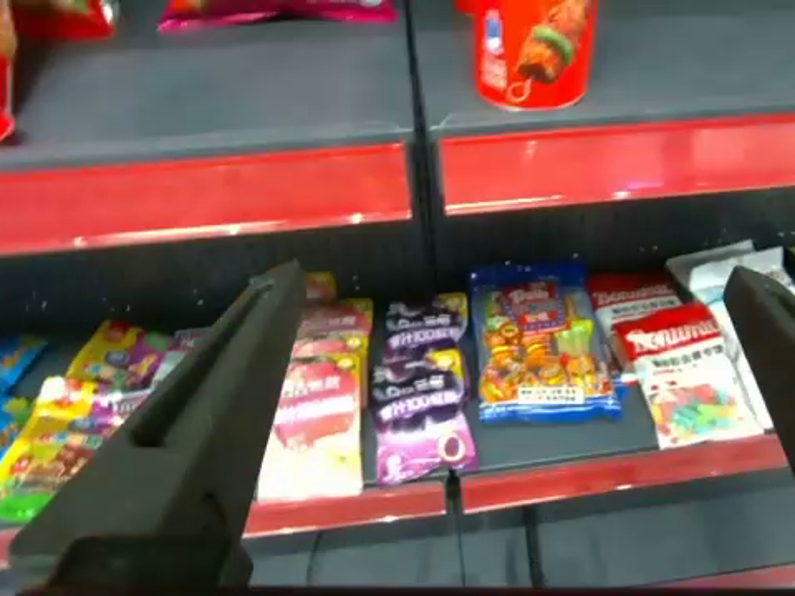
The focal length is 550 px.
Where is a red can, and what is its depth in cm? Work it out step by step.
Pixel: (535, 33)
Endpoints: (476, 54), (592, 54)
Size in the image = 592 − 476 = 116 px
Actual size ≈ 6.1 cm
Distance = focal length × actual size ÷ size in the image = 550 × 6.1 ÷ 116 = 28.9 cm
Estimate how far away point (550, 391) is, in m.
0.616
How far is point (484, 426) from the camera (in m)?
0.617
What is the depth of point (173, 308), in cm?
76.8
